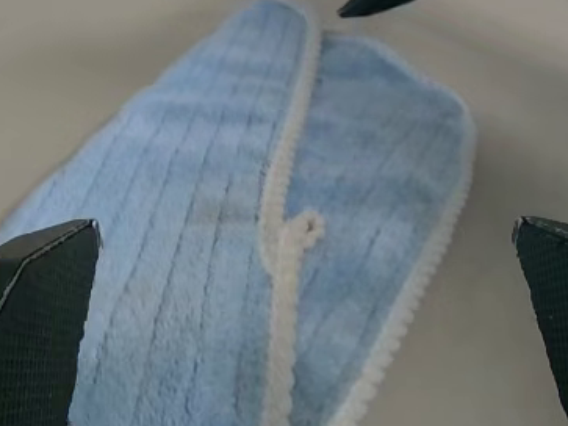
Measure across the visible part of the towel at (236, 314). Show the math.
True size ≈ 12.9 cm
Edge pixels: (18, 210), (378, 382)
Apparent size = √((378 − 18)² + (382 − 210)²) = 399 px
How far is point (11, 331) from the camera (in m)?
0.070
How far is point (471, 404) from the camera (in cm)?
18.3
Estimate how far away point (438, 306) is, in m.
0.213
